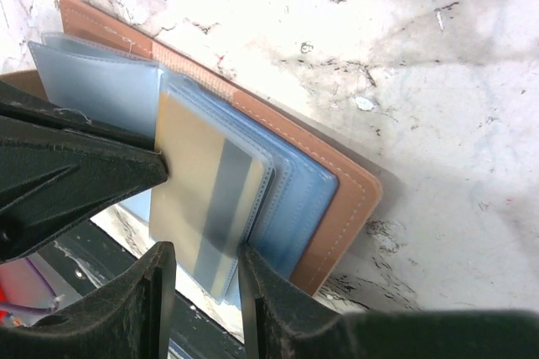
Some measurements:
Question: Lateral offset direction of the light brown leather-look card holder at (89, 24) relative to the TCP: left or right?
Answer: left

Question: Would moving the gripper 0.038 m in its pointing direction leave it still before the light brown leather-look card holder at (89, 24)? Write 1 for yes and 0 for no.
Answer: 1

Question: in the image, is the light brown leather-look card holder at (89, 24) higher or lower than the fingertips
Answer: higher

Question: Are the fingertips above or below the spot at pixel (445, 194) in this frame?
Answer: below

